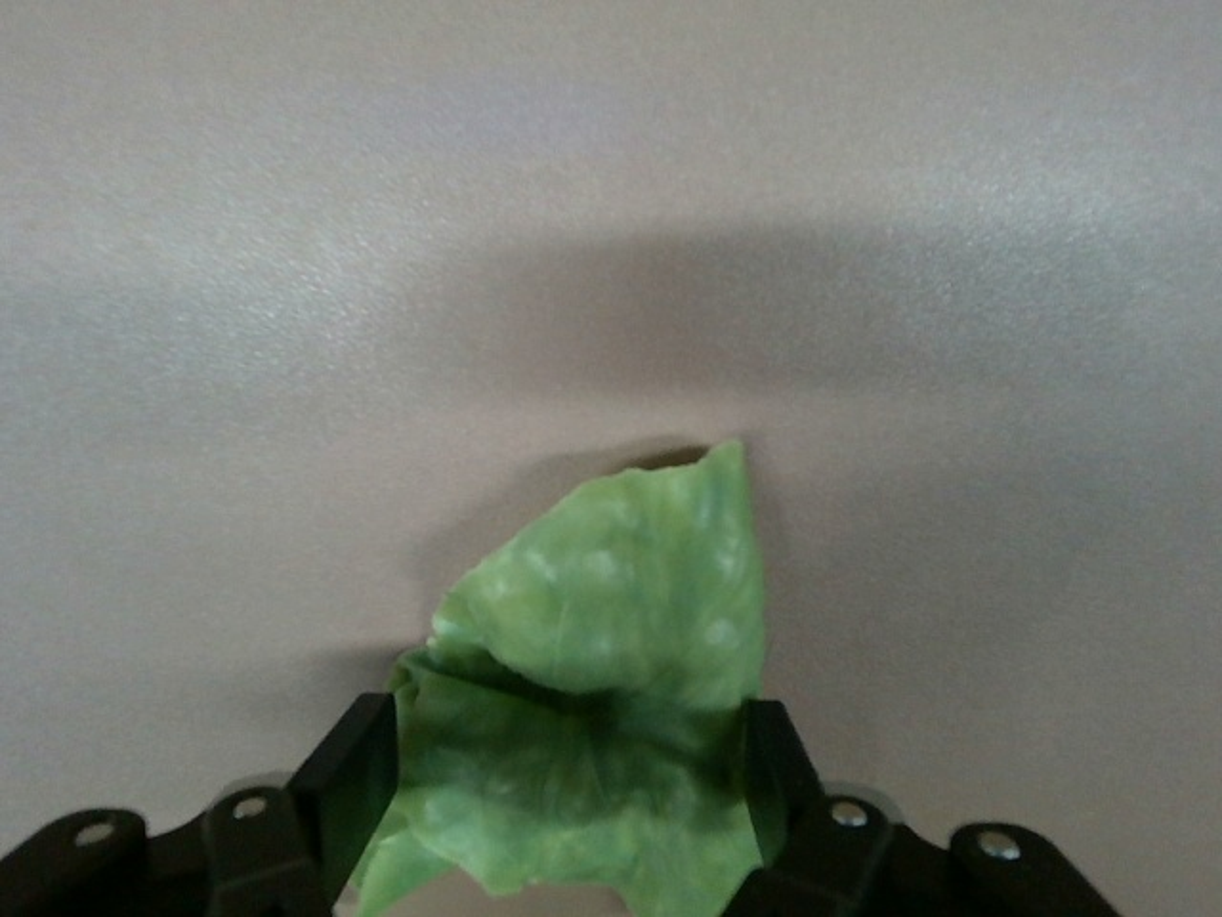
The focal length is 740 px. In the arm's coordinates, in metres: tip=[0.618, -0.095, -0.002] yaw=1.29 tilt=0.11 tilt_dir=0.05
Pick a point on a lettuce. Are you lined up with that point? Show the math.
Lettuce: pixel (579, 682)
Going straight down, the gripper lands at: (570, 746)
Gap right in the image ≈ 0.003 m
Gap up in the image ≈ 0.025 m
Image right, in the arm's axes = (cos(yaw), sin(yaw)) = (cos(1.29), sin(1.29)) = (0.277, 0.961)
Image up, in the arm's axes = (-sin(yaw), cos(yaw)) = (-0.961, 0.277)
Move = gap right × image right + gap up × image up = 0.003 × (0.277, 0.961) + 0.025 × (-0.961, 0.277) = (-0.023, 0.010) m
Target = tip + move = (0.618, -0.095) + (-0.023, 0.010) = (0.595, -0.085) m
Length of the move = √((-0.023)² + 0.010²) = 0.025 m
Lined up (within 0.02 m)? 0.025 ≥ 0.02, so no
